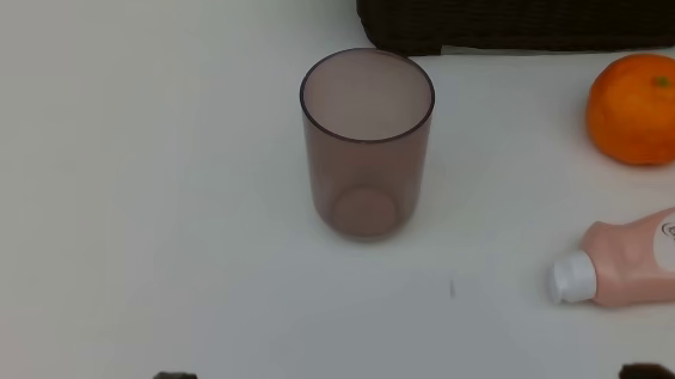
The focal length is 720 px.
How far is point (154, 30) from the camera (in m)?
0.552
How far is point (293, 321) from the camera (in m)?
0.412
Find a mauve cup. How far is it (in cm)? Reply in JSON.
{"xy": [366, 141], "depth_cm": 35.5}
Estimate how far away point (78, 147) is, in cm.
48.4
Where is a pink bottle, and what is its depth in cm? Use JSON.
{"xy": [663, 268], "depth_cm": 39.9}
